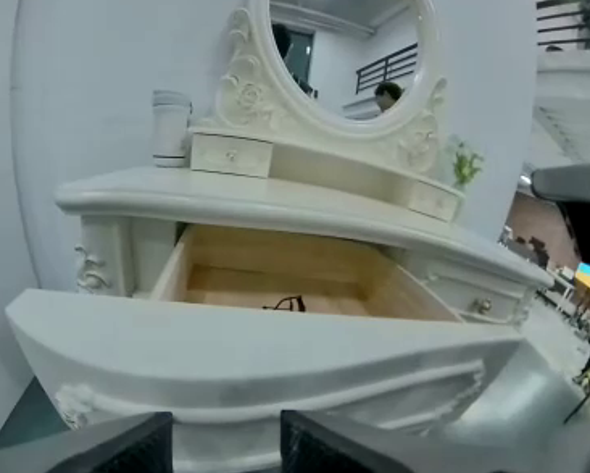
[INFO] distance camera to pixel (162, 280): 7 inches
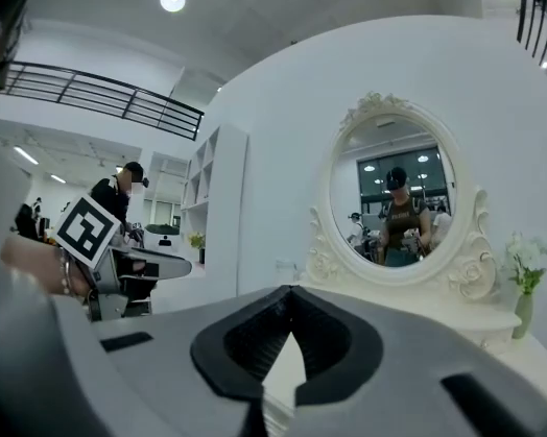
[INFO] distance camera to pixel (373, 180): 20 inches
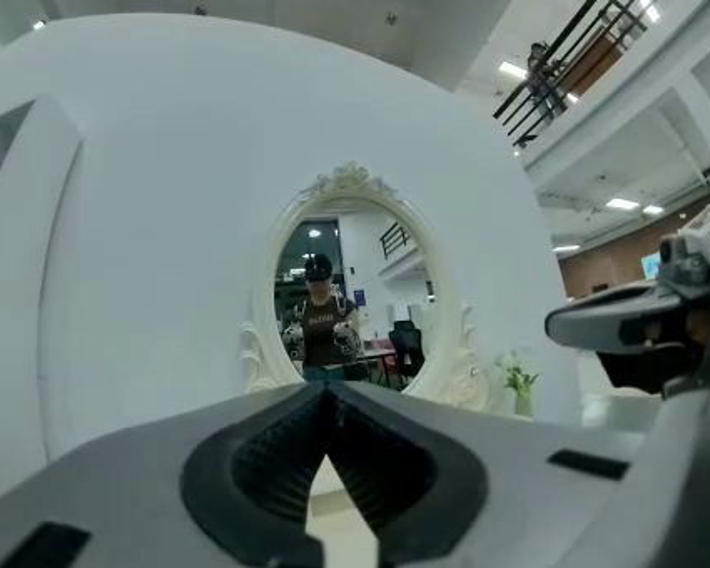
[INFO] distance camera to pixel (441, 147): 34 inches
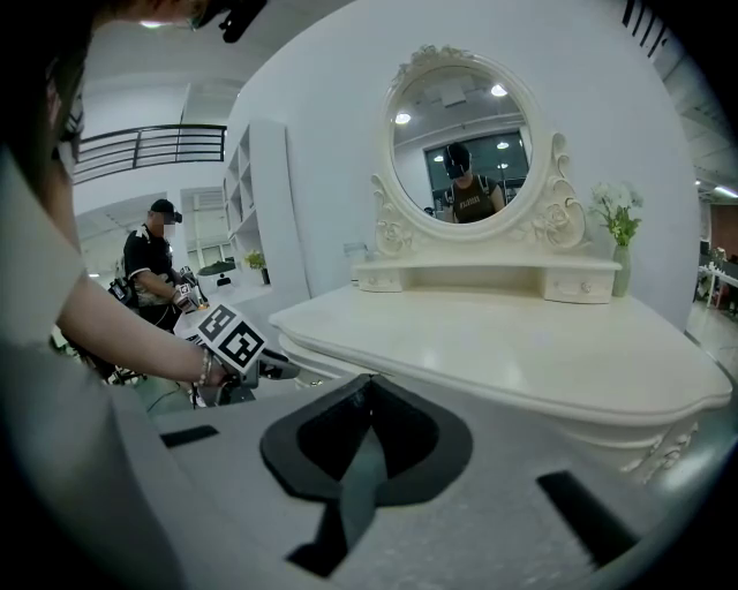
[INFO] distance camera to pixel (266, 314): 37 inches
